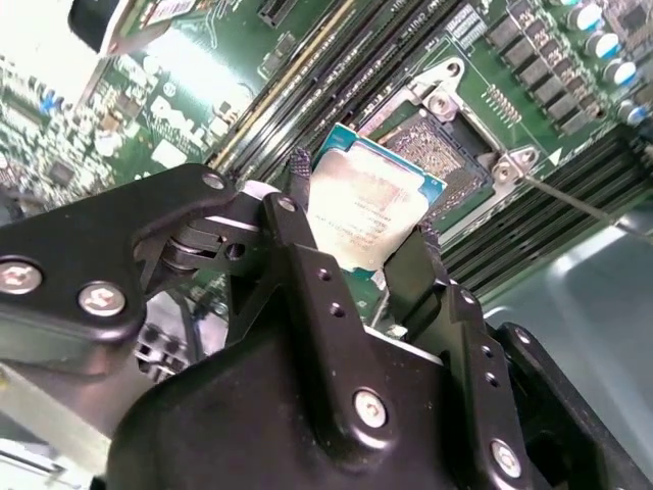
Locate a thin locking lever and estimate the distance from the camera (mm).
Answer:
(570,199), 193 mm

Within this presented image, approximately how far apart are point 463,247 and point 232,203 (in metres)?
0.143

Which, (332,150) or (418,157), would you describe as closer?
(332,150)

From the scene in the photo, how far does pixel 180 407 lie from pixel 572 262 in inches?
8.61

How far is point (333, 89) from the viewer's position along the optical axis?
0.169 meters

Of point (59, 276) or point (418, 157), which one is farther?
point (418, 157)

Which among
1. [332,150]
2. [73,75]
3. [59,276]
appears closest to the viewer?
[59,276]

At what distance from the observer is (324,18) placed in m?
0.155

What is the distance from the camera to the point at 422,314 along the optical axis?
0.125m

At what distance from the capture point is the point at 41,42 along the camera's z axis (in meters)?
0.157

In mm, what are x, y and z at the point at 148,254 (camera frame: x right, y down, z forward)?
(-37, 2, 84)

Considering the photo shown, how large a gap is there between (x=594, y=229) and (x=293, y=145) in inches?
6.22

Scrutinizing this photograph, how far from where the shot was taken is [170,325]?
281mm

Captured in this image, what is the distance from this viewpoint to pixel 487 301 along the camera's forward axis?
23.5 centimetres

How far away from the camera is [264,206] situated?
0.360 feet

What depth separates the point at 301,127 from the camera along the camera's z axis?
179mm

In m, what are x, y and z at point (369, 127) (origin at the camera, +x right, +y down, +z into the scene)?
(0.020, -0.051, 0.179)

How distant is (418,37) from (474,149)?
0.056 meters
